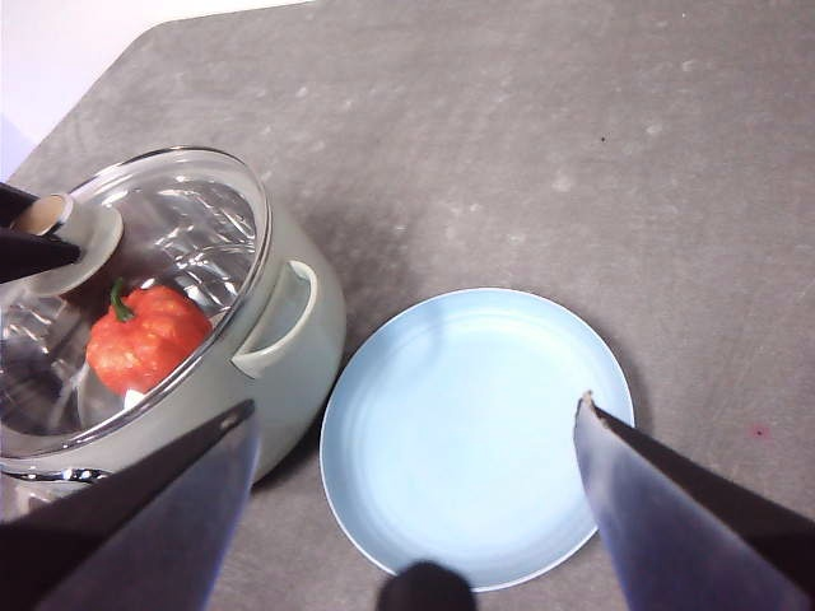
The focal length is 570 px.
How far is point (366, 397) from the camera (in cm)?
41.3
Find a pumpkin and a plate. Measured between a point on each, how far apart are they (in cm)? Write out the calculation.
Pumpkin: pixel (147, 336), depth ≈ 37.8 cm
Plate: pixel (471, 383), depth ≈ 39.8 cm
Offset across the image ≈ 21.7 cm
Depth offset = 39.8 − 37.8 = 2.0 cm
Straight-line distance = √(offset across the image² + depth offset²) = √(21.7² + 2.0²) = 21.8 cm
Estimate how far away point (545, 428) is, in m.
0.36
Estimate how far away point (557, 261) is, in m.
0.44
